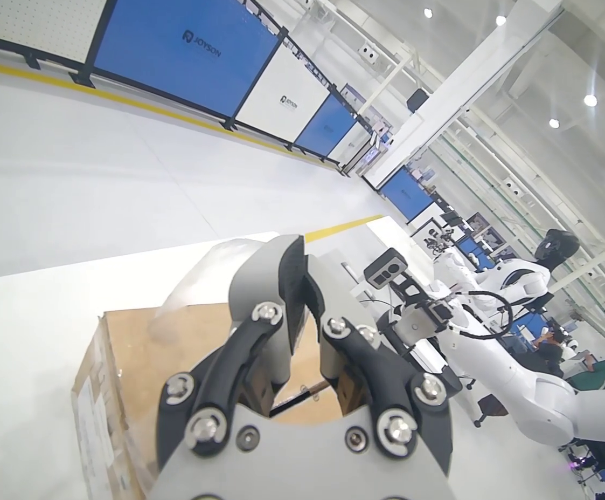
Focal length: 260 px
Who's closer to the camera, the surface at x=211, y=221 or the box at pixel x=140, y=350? box at pixel x=140, y=350
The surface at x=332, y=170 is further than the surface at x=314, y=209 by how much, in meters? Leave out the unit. 2.52
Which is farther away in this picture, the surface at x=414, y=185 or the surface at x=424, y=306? surface at x=414, y=185
